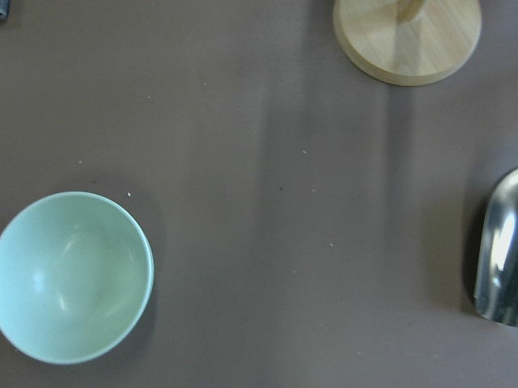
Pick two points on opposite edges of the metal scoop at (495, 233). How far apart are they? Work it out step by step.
Real size ≈ 11.9 cm
Edges: (495, 186), (495, 322)
Size in the image = 322 - 186 = 136 px
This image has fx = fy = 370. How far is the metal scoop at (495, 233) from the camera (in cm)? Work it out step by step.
Distance from the camera = focal length · real size / size in the image = 370 · 11.9 / 136 = 32.4 cm
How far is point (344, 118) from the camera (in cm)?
37.4
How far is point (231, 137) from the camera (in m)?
0.37
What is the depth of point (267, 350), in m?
0.34
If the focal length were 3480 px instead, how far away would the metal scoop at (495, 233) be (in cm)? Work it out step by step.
Distance from the camera = focal length · real size / size in the image = 3480 · 11.9 / 136 = 304.5 cm
